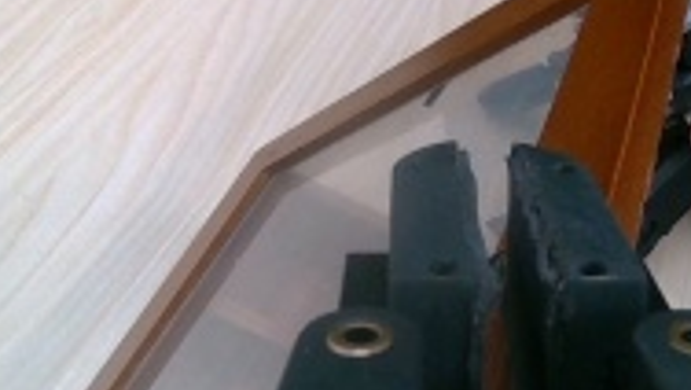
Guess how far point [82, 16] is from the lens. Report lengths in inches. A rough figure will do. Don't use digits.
seventeen inches

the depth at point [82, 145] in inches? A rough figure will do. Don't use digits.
fifteen inches

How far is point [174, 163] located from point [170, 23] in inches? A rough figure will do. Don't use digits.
four inches

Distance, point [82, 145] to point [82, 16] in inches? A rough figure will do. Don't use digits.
four inches

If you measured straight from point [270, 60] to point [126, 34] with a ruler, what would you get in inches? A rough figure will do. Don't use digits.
three inches

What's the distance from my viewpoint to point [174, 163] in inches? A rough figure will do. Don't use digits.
fifteen inches

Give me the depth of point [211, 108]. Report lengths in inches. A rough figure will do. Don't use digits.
sixteen inches

